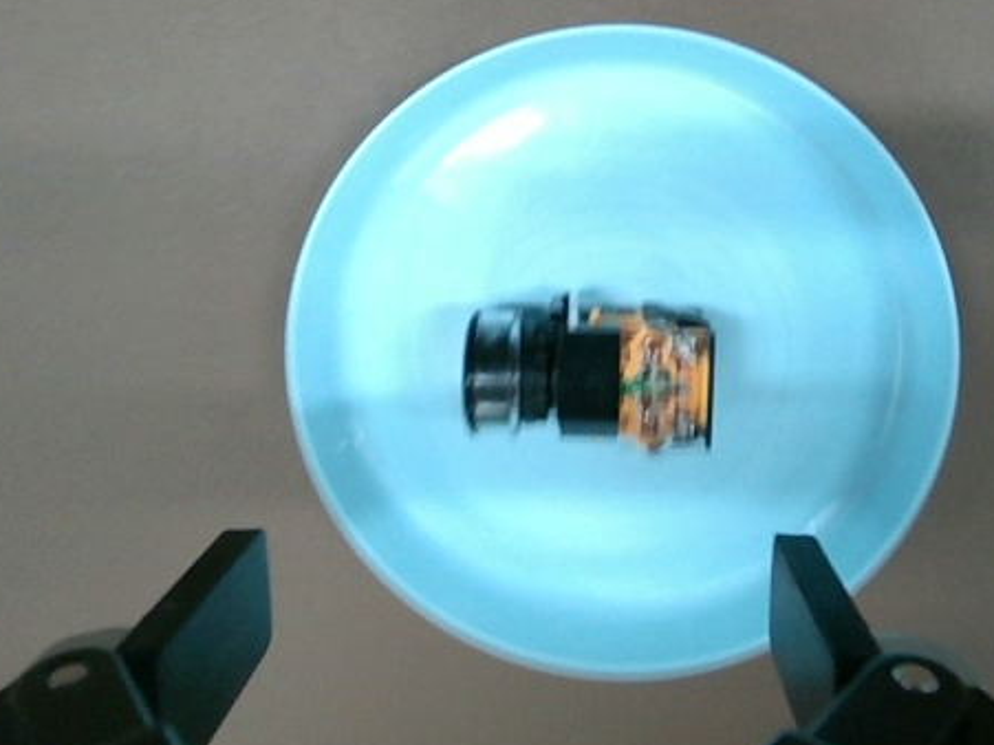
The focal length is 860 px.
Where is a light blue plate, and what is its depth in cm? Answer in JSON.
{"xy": [622, 162], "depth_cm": 23.8}
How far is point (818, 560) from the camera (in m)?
0.139
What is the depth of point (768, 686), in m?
0.267
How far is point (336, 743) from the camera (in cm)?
27.9
